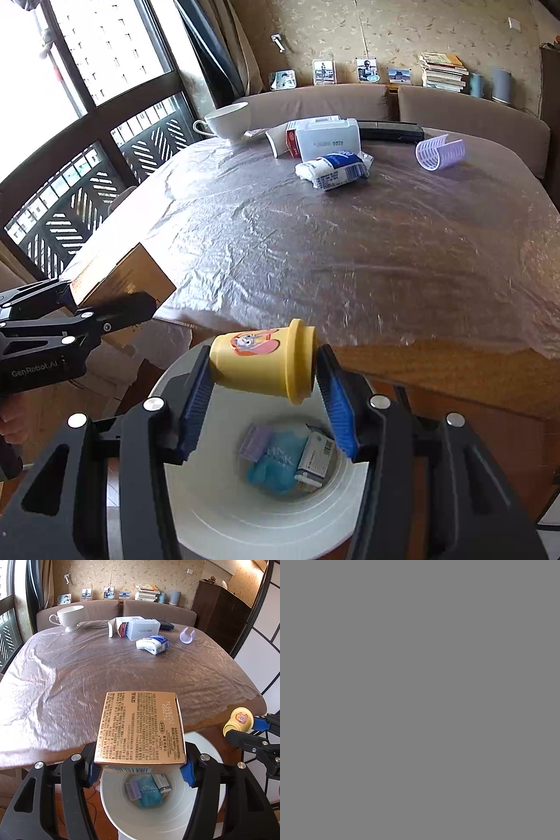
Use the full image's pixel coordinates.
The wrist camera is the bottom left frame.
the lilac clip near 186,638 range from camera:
341 mm
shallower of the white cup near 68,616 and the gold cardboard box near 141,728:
the gold cardboard box
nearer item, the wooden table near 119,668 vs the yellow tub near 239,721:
the yellow tub
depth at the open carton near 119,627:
296 mm
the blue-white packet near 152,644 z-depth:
259 mm
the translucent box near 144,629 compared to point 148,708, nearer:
point 148,708
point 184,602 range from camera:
1422 mm
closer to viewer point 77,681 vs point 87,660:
point 77,681
